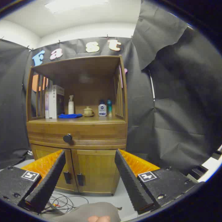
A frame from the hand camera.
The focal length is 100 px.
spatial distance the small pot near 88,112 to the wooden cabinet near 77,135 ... 30.6 centimetres.
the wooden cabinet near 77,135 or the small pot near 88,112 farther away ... The small pot.
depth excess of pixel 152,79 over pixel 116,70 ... 41.6 centimetres.
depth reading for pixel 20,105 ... 91.1 centimetres.
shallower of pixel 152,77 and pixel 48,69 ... Pixel 48,69.
